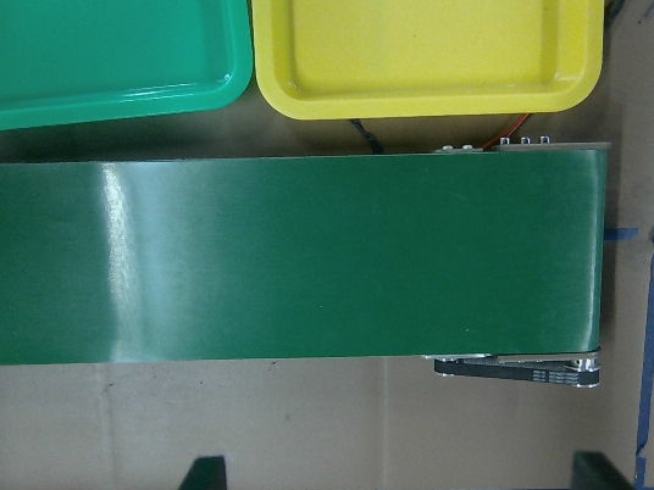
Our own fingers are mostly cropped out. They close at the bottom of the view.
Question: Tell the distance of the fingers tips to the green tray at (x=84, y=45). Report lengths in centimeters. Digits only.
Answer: 43.7

